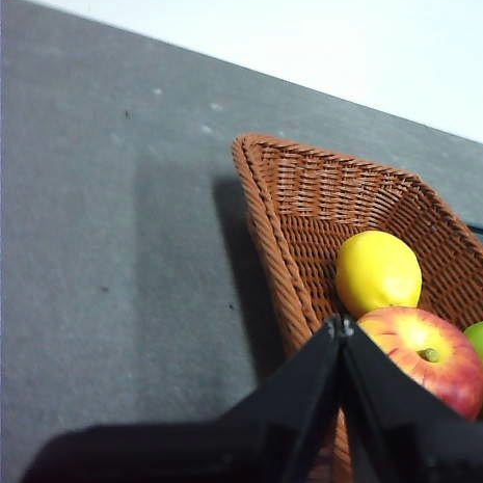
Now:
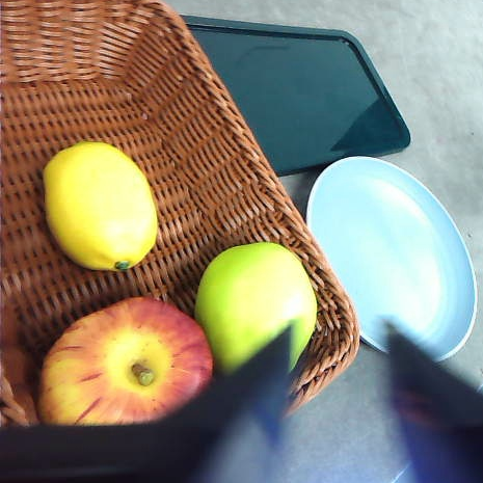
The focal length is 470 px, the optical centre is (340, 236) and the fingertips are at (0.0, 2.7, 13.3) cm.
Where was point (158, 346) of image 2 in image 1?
[440, 338]
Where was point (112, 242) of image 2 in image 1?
[389, 288]
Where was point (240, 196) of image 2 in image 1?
[482, 302]
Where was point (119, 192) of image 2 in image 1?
[398, 256]
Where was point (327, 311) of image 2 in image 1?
out of view
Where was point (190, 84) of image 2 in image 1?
[438, 226]
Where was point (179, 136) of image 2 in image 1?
[425, 264]
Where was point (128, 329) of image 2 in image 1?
[414, 318]
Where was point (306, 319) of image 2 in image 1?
out of view
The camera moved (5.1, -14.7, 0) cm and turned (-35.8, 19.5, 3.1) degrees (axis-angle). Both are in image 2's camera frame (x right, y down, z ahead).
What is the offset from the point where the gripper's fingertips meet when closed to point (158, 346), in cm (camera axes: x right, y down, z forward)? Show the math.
Match in image 1: (440, 338)
Lens distortion: small
With the camera's turn undone = (440, 338) rotated by (35.8, -19.5, -3.1) degrees = (271, 27)
Shift in y = 27 - 346 = -319 px
Pixels from centre = 27 - 236 = -209 px
Depth = (focal length * move down - pixels from centre * move ahead) / shift = (470 * (-14.7) - (-209) * 0) / (-319) = (-6909 - 0) / (-319) = -6909 / (-319) = 21.7 cm
Right of the camera = (x - centre x) * depth / focal length = (158 - 340) * 21.7 / 470 = -8.4 cm
Down from the camera = (y - centre y) * depth / focal length = (346 - 236) * 21.7 / 470 = 5.1 cm
From the fingertips = (right, down, depth) - fingertips = (-8.4, 5.1, 21.7) - (0.0, 2.7, 13.3) = (-8.4, 2.4, 8.4) cm
Between the fingers? no
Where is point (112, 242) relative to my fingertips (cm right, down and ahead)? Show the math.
Match in image 1: (389, 288)
Lens distortion: small
With the camera's turn undone = (389, 288) rotated by (35.8, -19.5, -3.1) degrees = (210, -34)
Shift in y = -34 - 242 = -276 px
Pixels from centre = -34 - 236 = -270 px
Depth = (focal length * move down - pixels from centre * move ahead) / shift = (470 * (-14.7) - (-270) * 0) / (-276) = (-6909 - 0) / (-276) = -6909 / (-276) = 25.0 cm
Right of the camera = (x - centre x) * depth / focal length = (112 - 340) * 25.0 / 470 = -12.1 cm
Down from the camera = (y - centre y) * depth / focal length = (242 - 236) * 25.0 / 470 = 0.3 cm
From the fingertips = (right, down, depth) - fingertips = (-12.1, 0.3, 25.0) - (0.0, 2.7, 13.3) = (-12.1, -2.4, 11.7) cm
Between the fingers? no
